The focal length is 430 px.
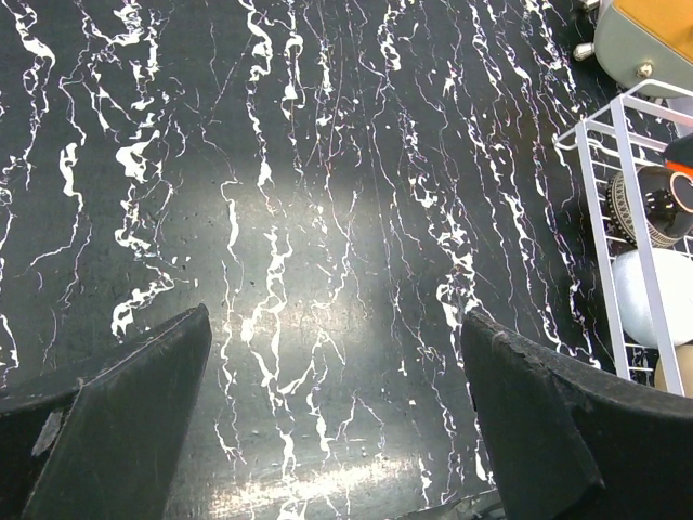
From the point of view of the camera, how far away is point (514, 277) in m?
0.51

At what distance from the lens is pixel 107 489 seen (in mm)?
82

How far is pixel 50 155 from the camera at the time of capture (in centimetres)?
37.5

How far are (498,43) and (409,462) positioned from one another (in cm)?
58.6

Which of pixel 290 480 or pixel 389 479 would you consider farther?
pixel 389 479

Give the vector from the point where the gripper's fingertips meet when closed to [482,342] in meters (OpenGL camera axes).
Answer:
(0.045, -0.005, 0.022)

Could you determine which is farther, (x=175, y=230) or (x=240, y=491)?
(x=175, y=230)

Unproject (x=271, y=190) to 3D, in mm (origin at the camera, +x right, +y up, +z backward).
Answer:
(-69, 75, -436)

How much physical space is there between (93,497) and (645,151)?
0.81 metres

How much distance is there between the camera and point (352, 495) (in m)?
0.38

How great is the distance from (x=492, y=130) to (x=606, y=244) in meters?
0.20

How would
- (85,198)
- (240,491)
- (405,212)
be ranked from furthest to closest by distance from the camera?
1. (405,212)
2. (85,198)
3. (240,491)

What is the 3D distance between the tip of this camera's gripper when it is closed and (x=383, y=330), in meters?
0.29

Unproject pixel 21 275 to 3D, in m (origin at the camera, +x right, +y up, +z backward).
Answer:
(-0.259, -0.011, -0.341)

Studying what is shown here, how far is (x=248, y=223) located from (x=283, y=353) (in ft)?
0.43

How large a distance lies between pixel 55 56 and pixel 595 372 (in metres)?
0.50

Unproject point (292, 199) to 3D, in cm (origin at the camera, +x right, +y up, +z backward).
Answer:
(-4.7, 6.5, -44.1)

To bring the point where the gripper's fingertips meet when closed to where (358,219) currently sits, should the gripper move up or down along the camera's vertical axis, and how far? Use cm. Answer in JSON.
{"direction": "up", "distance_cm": 6.6}

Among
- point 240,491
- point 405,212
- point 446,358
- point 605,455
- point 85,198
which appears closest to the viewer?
point 605,455

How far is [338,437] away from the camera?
38.9 centimetres

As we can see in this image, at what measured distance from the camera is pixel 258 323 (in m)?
0.39

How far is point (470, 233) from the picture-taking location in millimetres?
505

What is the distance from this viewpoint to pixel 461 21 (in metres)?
0.61

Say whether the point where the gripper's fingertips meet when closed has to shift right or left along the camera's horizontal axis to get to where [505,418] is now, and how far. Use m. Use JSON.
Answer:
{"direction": "right", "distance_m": 0.046}

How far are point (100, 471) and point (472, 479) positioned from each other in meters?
0.42

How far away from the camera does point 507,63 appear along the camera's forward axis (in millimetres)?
618

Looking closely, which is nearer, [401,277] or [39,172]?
[39,172]
